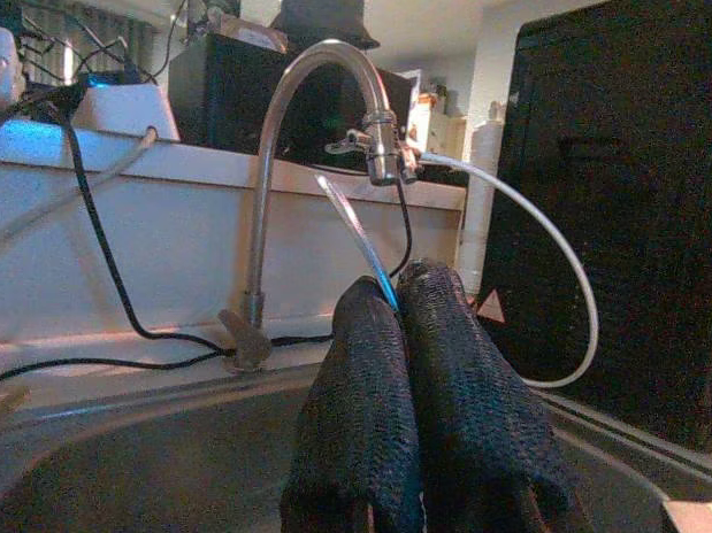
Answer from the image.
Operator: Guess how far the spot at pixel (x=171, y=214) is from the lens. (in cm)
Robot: 46.4 cm
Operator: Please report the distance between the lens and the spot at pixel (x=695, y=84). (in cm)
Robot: 41.2 cm
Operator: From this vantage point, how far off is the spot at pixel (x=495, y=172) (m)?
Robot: 0.571 m
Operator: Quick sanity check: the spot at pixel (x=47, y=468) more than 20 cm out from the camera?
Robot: yep
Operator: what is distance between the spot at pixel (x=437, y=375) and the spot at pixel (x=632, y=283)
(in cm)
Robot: 48.3 cm
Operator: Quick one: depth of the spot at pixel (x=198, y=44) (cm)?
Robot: 53.9 cm
